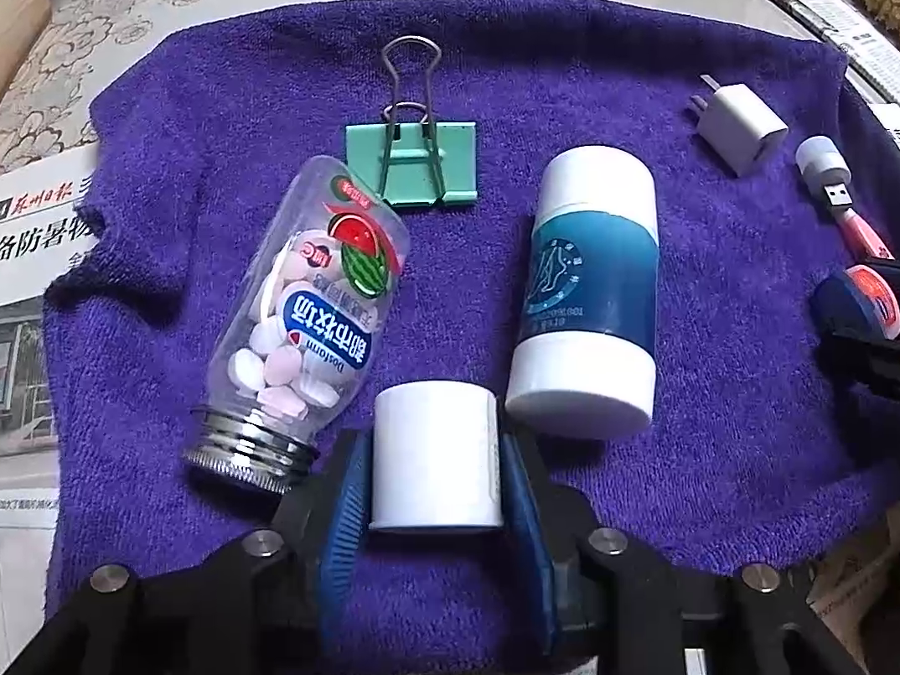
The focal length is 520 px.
Would the white charger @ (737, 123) have to move leftward in the picture to reach its centre?
yes
For someone standing behind the camera and looking the same way, is the white charger to their right or left?
right
With a gradient filter shading the lower part of the frame, which of the small white cylinder @ (434, 433) or the green binder clip receives heavier shading?
the small white cylinder
